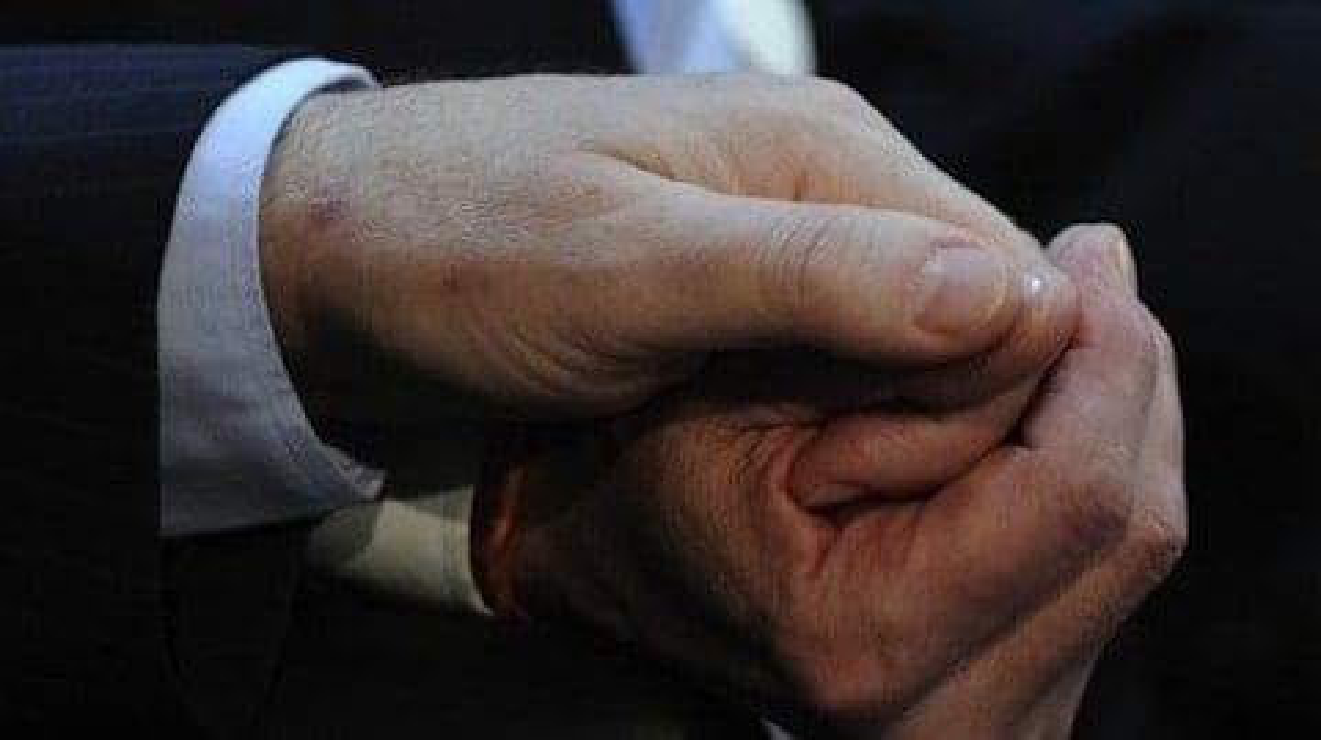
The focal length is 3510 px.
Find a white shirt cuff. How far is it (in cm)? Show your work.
Location: (235, 339)
Edges: (235, 526), (251, 81)
Apparent span = √((251 − 235)² + (526 − 81)²) = 445 px
Real span ≈ 9.3 cm
Distance = focal length × real span ÷ apparent span = 3510 × 9.3 ÷ 445 = 73.4 cm
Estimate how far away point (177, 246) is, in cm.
71.6
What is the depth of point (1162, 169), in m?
0.910
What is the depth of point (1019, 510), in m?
0.700
